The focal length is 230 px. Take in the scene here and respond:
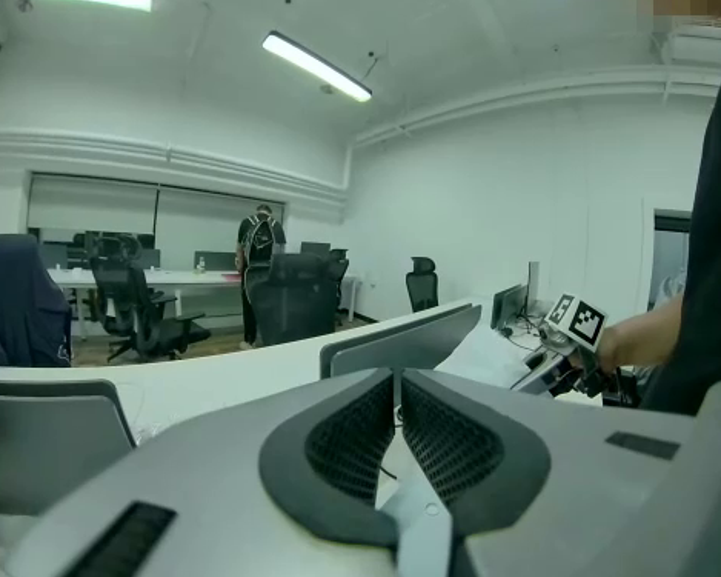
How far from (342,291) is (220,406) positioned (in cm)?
337.6

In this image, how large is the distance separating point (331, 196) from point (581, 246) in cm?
368.7

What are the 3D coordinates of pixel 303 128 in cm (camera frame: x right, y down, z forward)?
(-98.5, -250.2, 318.2)

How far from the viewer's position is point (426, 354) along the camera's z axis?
73.8 centimetres

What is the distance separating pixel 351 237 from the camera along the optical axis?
156.99 inches

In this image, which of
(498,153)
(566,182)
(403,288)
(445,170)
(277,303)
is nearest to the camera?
(277,303)

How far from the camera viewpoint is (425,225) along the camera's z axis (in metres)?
2.864

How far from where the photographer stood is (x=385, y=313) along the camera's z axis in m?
3.502

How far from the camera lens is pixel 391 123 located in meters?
2.612

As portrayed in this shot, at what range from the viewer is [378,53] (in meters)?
1.840

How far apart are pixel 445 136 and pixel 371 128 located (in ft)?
3.652

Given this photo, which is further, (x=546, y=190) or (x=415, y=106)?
(x=415, y=106)

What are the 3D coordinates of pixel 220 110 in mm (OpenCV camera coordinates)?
(-1956, -2259, 2366)

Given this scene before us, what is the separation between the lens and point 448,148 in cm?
248.8

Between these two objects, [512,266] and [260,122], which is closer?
[512,266]

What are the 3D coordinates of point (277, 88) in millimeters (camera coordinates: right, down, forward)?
(-1288, -2753, 2541)

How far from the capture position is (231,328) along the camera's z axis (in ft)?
10.628

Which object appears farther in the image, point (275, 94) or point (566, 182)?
point (275, 94)

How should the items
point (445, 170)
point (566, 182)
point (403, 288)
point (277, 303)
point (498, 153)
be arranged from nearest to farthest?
point (277, 303)
point (566, 182)
point (498, 153)
point (445, 170)
point (403, 288)

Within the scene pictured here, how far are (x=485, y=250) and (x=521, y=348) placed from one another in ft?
4.978

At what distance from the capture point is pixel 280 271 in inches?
49.14

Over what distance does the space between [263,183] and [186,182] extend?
3.420 feet

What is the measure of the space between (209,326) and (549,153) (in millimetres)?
4716
